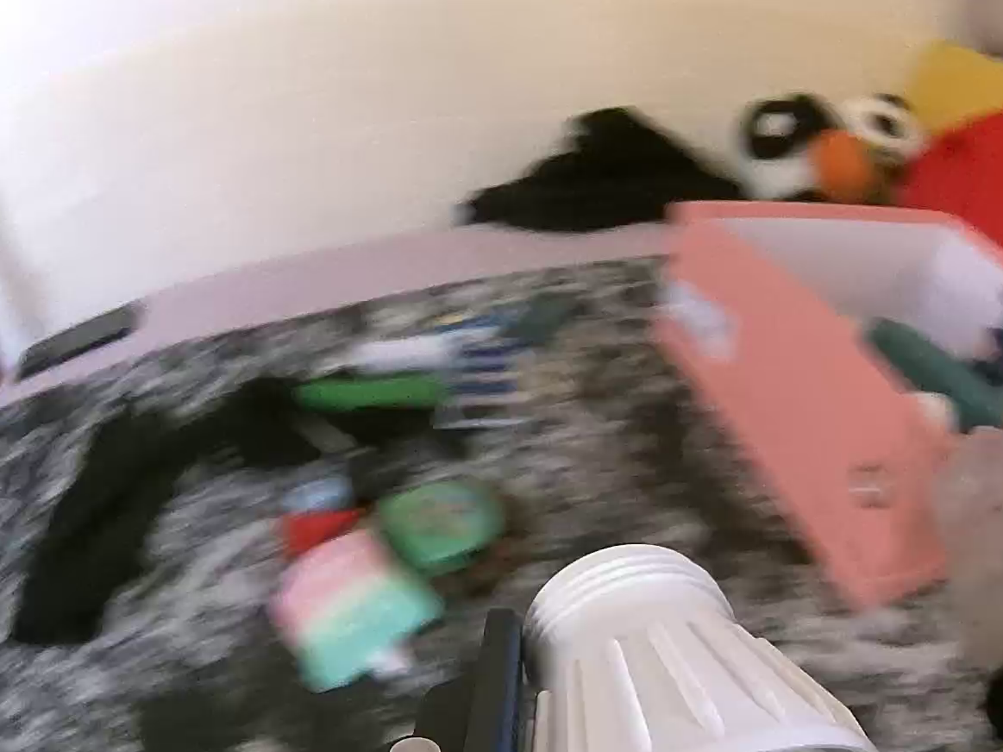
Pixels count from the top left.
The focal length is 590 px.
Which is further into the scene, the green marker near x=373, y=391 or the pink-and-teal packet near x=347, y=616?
The green marker.
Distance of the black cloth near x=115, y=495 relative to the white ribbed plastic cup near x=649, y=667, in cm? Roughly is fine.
Around 44 cm.
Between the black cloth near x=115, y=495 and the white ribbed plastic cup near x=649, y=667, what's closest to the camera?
The white ribbed plastic cup.
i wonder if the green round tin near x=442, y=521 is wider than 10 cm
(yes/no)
No.
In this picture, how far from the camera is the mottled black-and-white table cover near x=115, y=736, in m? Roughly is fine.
Around 0.25 m.
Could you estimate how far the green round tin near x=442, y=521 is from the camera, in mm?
Around 342 mm.
